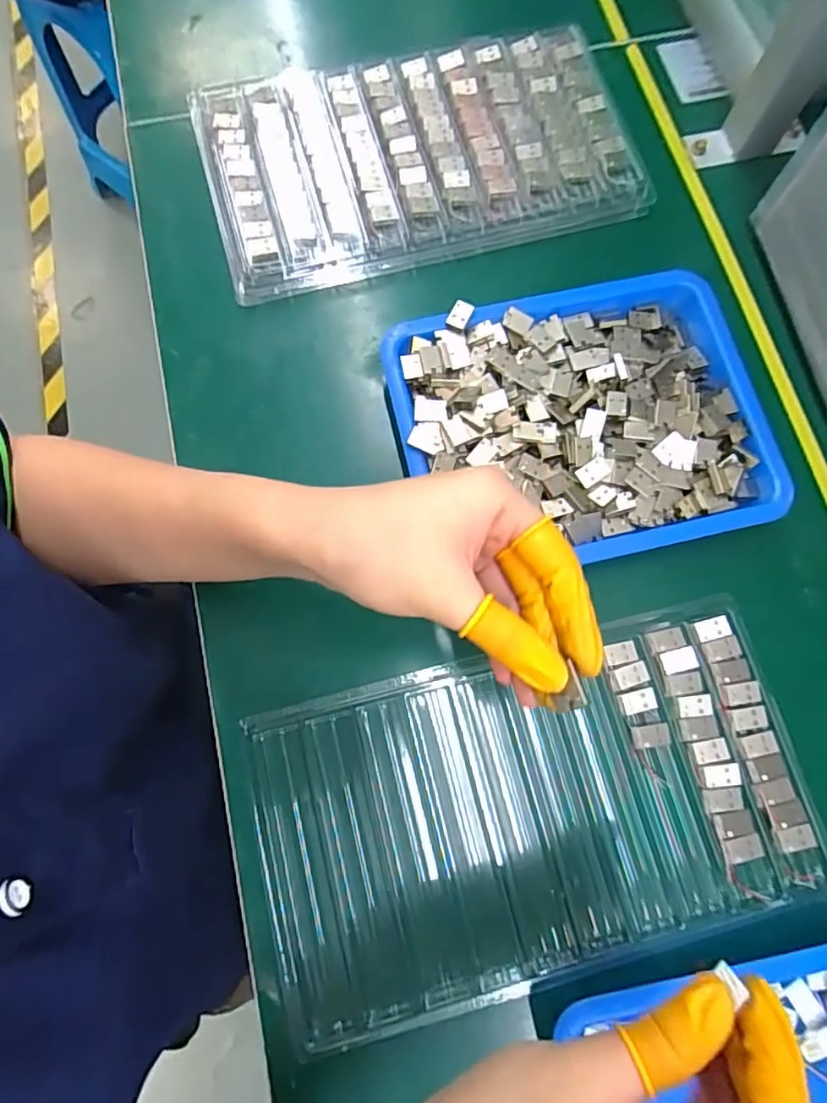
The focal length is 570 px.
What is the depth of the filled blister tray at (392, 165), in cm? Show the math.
Opposite edges: (209, 198), (616, 109)
Physical size ≈ 29.3 cm
Size in pixels = √((616 − 209)² + (198 − 109)²) = 417 px
Distance from the camera = focal length × physical size ÷ size in pixels = 570 × 29.3 ÷ 417 = 40.1 cm
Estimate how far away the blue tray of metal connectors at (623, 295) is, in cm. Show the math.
Opposite edges: (403, 466), (754, 388)
Physical size ≈ 22.1 cm
Size in pixels = √((754 − 403)² + (466 − 388)²) = 360 px
Distance from the camera = focal length × physical size ÷ size in pixels = 570 × 22.1 ÷ 360 = 35.0 cm
